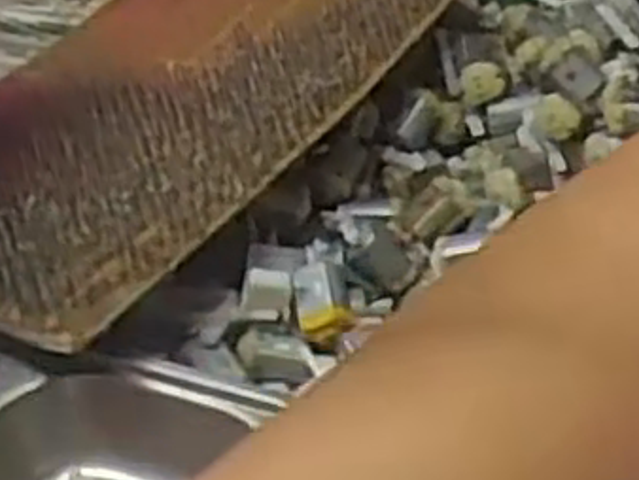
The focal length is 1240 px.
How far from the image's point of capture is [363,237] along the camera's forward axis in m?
0.46

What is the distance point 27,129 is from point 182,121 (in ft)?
0.24

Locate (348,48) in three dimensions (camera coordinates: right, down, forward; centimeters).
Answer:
(1.2, -8.1, 51.9)

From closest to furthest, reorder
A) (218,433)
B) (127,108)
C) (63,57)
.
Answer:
(218,433) → (127,108) → (63,57)

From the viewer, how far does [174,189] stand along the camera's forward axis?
448 mm

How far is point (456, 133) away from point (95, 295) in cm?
20.2

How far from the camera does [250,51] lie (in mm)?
533

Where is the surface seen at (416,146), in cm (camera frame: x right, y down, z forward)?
(4.2, -4.0, 53.3)

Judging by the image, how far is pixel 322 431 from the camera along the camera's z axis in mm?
225

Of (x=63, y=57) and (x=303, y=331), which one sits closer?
(x=303, y=331)

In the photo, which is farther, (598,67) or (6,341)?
(598,67)

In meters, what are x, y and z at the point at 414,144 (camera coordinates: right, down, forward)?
(0.041, -0.041, 0.533)

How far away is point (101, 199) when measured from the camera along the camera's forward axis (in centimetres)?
45.4

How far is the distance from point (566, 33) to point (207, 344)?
229 millimetres

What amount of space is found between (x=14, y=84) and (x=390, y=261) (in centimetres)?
21.4

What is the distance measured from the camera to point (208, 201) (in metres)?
0.44

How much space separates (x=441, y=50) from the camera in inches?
22.18

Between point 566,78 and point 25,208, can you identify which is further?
point 566,78

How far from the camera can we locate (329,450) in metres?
0.22

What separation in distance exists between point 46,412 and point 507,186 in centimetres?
19.6

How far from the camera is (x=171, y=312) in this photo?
1.502ft

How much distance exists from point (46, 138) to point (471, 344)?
315mm

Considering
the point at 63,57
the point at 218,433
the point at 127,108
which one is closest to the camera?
the point at 218,433
